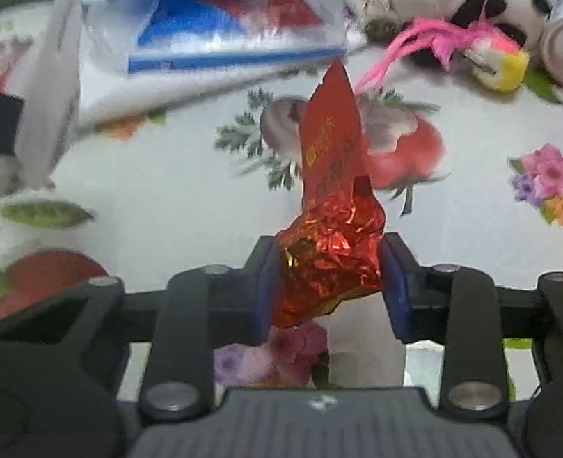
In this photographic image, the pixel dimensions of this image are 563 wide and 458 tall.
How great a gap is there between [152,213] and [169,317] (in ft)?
0.561

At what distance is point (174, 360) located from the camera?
77 mm

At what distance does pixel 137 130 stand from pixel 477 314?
9.50 inches

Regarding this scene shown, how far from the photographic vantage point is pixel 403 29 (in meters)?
0.312

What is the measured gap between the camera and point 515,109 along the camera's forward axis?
287 mm

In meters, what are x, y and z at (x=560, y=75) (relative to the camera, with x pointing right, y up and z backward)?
(0.184, 0.095, -0.293)

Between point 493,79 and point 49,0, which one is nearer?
point 493,79

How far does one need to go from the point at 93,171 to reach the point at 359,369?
17.2 cm

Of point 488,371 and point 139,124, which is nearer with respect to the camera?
point 488,371

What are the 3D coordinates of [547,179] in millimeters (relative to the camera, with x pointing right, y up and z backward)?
(145, 23, -256)

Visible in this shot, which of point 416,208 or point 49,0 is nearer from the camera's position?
point 416,208

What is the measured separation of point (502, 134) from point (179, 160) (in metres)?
0.183

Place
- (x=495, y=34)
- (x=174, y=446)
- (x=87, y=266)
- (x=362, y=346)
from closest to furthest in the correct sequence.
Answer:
(x=174, y=446)
(x=362, y=346)
(x=87, y=266)
(x=495, y=34)

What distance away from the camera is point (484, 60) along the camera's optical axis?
10.98 inches

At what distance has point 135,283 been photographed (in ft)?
0.761

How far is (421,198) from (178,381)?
0.204 m

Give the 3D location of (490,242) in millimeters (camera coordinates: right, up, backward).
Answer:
(100, -9, -236)

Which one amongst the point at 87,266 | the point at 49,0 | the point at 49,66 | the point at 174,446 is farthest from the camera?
the point at 49,0

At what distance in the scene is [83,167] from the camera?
10.69 inches

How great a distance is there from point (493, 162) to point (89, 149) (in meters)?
0.226

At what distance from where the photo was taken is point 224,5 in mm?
300

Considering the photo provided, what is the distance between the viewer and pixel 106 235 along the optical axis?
24.7 centimetres

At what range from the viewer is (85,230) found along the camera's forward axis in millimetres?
249
